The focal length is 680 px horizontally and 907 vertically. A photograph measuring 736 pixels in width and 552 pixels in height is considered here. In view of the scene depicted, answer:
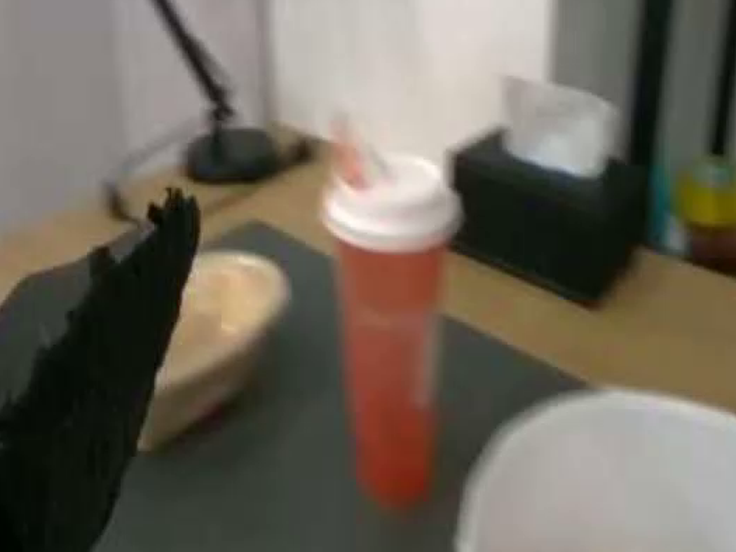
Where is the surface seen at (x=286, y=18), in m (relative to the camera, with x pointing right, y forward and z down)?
(-0.137, 1.151, -0.327)

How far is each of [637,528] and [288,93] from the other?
2.912ft

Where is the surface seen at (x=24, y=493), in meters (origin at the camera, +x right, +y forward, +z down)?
(-0.037, 0.079, 0.018)

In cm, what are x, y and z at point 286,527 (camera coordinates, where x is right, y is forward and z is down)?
(-5.9, 52.0, 13.9)

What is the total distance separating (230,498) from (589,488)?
0.272 metres

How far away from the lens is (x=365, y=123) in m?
1.093

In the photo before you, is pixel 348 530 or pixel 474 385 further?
pixel 474 385

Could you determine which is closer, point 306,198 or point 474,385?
point 474,385

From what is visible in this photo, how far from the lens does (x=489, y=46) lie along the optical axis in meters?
0.909

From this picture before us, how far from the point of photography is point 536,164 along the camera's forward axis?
2.550 ft

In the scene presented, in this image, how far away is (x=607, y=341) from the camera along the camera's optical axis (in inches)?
26.77

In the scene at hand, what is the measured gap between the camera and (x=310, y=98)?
1.161 metres

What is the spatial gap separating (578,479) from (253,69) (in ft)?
2.946

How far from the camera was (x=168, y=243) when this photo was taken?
0.112m

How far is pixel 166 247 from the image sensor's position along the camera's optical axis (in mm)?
111

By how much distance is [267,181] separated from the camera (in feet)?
3.337

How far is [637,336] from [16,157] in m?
1.116

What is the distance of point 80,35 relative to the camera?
134.0cm

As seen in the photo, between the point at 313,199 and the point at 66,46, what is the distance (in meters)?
0.662

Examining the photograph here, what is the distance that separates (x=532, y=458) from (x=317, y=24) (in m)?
0.807

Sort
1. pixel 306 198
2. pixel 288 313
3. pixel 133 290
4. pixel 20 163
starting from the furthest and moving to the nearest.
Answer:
pixel 20 163 → pixel 306 198 → pixel 288 313 → pixel 133 290

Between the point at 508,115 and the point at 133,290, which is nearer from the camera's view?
the point at 133,290

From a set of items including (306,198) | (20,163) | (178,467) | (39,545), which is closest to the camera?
(39,545)
